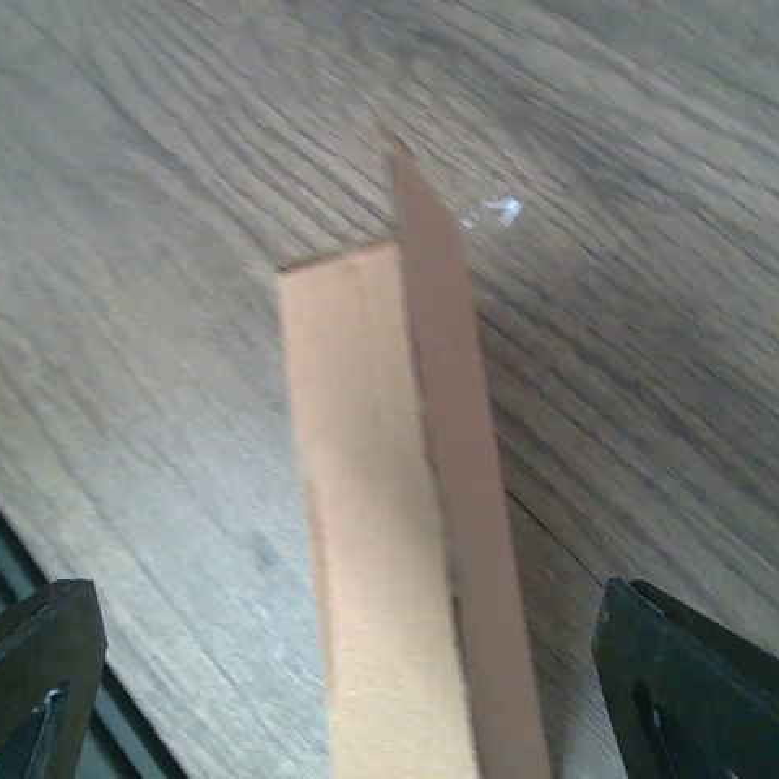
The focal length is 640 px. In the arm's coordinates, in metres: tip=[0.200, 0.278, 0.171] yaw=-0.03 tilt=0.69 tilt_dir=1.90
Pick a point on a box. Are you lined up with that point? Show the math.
Box: at (419, 604)
Going straight down, the gripper lands at: (420, 579)
Gap right in the picture ≈ -0.001 m
Gap up in the picture ≈ -0.006 m
Picture right, in the arm's axes = (cos(yaw), sin(yaw)) = (cos(-0.03), sin(-0.03)) = (1.000, -0.030)
Picture up, in the arm's axes = (-sin(yaw), cos(yaw)) = (0.030, 1.000)
Move = gap right * picture right + gap up * picture up = -0.001 * (1.000, -0.030) + (-0.006) * (0.030, 1.000) = (-0.001, -0.006) m
Target = tip + move = (0.200, 0.278) + (-0.001, -0.006) = (0.199, 0.272) m
Length of the move = sqrt((-0.001)^2 + (-0.006)^2) = 0.006 m
Lined up (within 0.02 m)? 0.006 < 0.02, so yes
